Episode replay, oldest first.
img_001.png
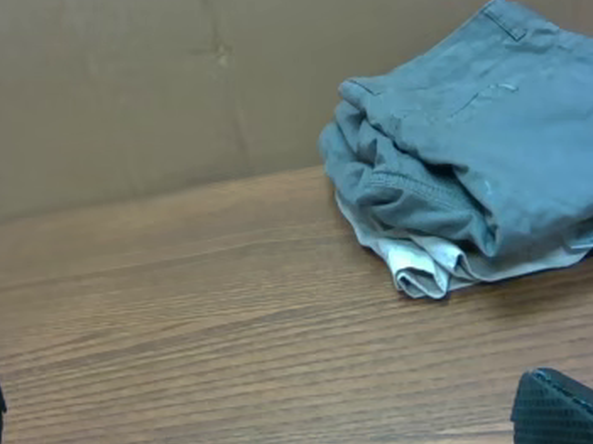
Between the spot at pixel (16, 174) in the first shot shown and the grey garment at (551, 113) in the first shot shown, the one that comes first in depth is the grey garment at (551, 113) in the first shot shown.
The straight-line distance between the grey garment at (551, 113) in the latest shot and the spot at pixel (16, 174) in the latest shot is 58.6 cm.
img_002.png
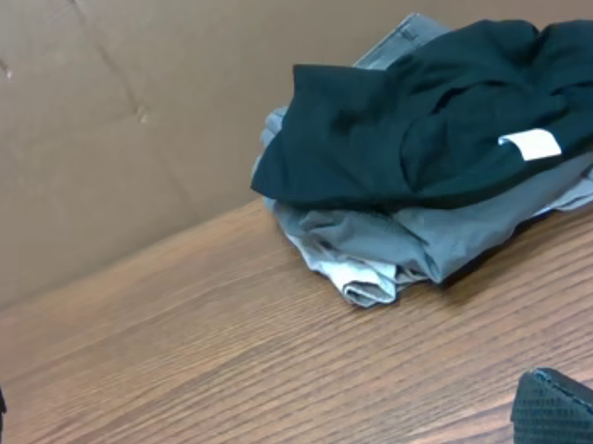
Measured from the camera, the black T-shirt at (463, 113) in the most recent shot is 40.2 cm away.
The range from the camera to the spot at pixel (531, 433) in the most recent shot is 9.5 cm.
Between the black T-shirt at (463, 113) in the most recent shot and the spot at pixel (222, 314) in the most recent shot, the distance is 25.1 cm.
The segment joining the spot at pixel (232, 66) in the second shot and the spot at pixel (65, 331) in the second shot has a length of 33.2 cm.
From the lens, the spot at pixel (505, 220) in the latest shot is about 37.6 cm away.
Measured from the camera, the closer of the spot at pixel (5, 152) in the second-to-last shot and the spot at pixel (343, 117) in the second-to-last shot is the spot at pixel (343, 117) in the second-to-last shot.
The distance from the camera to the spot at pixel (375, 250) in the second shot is 39.2 cm.
